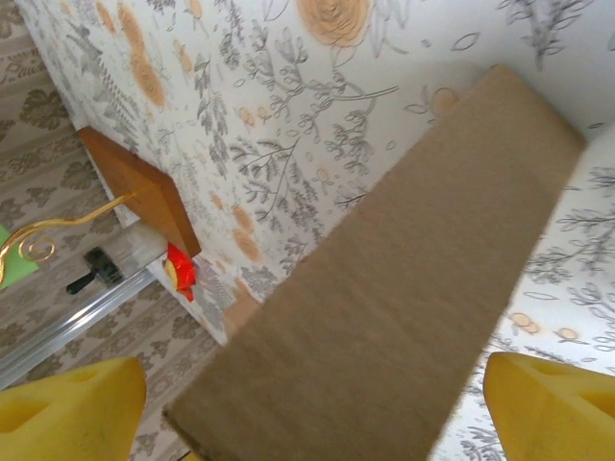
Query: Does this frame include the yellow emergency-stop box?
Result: No.
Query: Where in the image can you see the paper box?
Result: x=384, y=289
